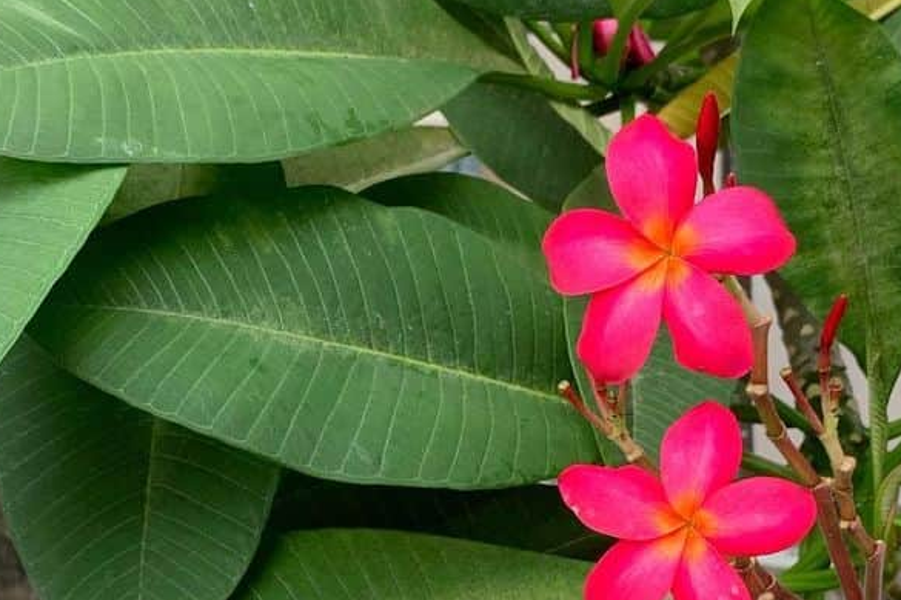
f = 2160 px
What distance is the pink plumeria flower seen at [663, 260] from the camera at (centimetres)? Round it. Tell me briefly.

That's 50 cm.

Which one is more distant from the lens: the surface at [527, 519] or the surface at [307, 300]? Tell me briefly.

The surface at [527, 519] is farther.

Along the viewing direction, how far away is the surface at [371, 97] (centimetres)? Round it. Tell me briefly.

That's 57 cm.

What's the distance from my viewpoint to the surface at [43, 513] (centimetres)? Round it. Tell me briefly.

Roughly 59 cm from the viewpoint.

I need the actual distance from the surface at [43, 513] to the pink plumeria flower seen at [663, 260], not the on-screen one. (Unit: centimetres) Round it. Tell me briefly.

Just about 19 cm.

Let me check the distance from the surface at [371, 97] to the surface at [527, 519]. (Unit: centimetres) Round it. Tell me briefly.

About 16 cm.

